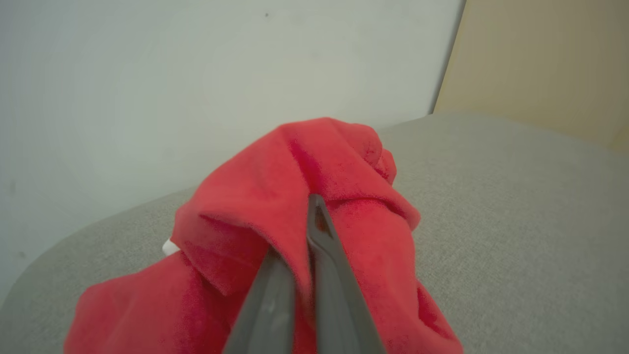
Q: The surface at (107, 203) vs the surface at (56, 107), which is nearer the lens? Tell me briefly.
A: The surface at (56, 107).
Q: Range to the surface at (113, 84)? Tell me briefly.
A: That's 29.3 cm.
Q: closer one? the surface at (262, 82) / the surface at (145, 24)
Tell me briefly.
A: It looks like the surface at (145, 24) is nearer.
Q: Along the viewing direction, how far away is the surface at (110, 77)? Tell me briefly.
A: Depth: 28.8 cm.
Q: depth from camera for the surface at (317, 95)
Tell me briefly.
A: The camera is 50.0 cm from the surface at (317, 95).
Q: How far apart are the surface at (110, 77) and the surface at (107, 203) in real space, point to point? Tell me briefly.
A: About 18.1 cm apart.
